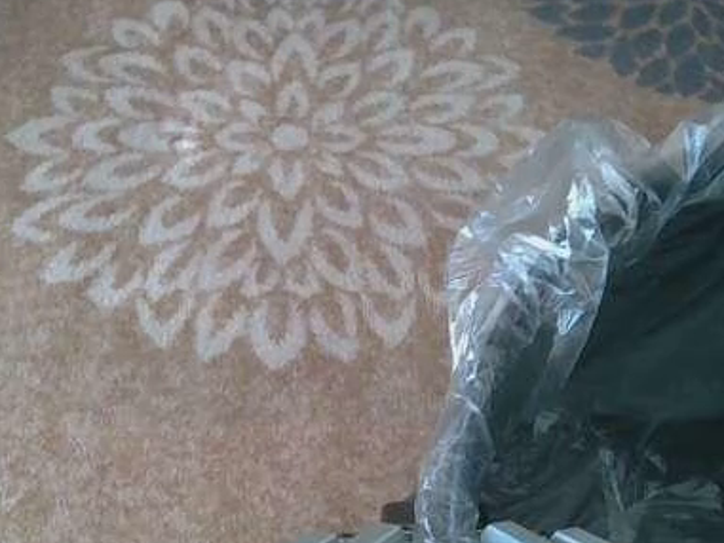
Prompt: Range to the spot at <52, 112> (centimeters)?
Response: 66.1 cm

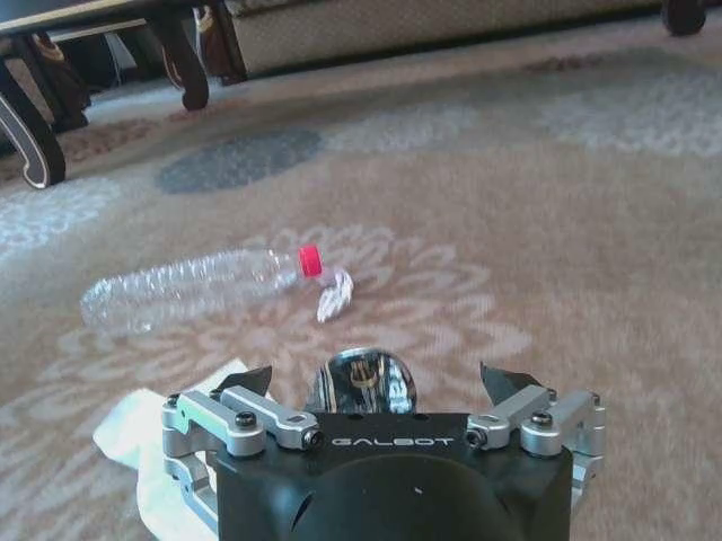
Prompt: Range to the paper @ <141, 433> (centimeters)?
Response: 31.1 cm

